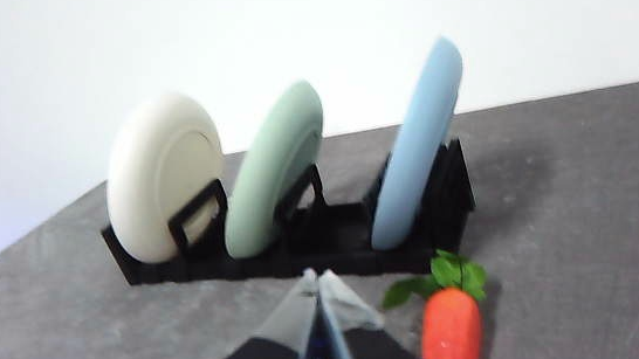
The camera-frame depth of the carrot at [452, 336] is 0.356 meters.
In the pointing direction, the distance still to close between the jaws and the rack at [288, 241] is 0.371 meters.
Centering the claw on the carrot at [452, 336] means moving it 0.090 meters to the right and 0.150 meters down.
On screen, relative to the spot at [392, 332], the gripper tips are higher.
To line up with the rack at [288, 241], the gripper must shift left.
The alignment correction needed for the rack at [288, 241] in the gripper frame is 0.031 meters to the left and 0.177 meters down.
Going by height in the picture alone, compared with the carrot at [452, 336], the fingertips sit higher.
